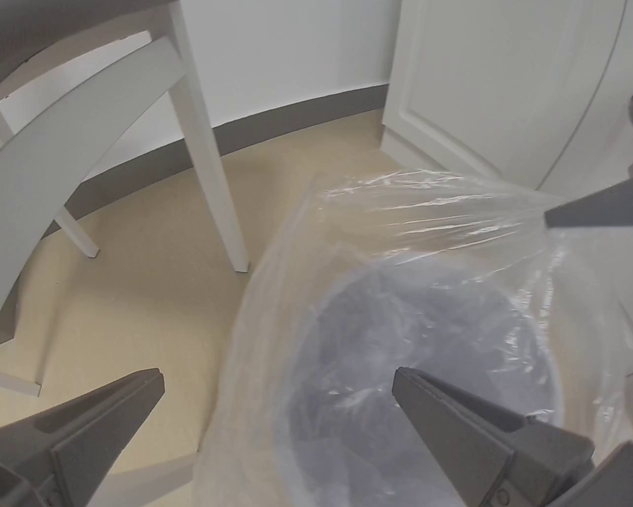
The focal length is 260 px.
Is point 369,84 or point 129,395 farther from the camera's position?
point 369,84

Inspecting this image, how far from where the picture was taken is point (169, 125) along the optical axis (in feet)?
1.68

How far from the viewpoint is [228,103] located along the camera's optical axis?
562 mm

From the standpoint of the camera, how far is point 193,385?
0.34 m

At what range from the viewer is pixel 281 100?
64.3 cm

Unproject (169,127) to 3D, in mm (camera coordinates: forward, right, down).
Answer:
(513, -350, -312)

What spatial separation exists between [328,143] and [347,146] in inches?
2.20

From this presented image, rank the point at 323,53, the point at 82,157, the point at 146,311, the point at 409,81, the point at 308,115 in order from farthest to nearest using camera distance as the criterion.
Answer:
the point at 308,115 > the point at 323,53 > the point at 409,81 > the point at 146,311 > the point at 82,157

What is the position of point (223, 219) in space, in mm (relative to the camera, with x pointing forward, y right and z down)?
(353, -136, -49)

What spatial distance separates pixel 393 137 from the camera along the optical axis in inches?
25.28

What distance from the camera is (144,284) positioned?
43.0cm

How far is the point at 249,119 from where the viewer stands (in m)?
0.63

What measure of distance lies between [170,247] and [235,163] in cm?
30.1

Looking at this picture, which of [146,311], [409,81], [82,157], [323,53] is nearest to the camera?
[82,157]

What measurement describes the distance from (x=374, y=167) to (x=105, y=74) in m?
0.65

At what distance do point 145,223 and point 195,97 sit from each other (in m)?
0.43

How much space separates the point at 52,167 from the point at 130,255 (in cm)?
48.7

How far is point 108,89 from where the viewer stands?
98 mm

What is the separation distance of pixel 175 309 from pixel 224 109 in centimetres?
50.1

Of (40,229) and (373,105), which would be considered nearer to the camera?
(40,229)

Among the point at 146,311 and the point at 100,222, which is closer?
the point at 146,311

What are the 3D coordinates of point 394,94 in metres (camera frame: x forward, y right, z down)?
(0.550, 0.200, -0.380)

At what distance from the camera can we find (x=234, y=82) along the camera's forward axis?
20.90 inches
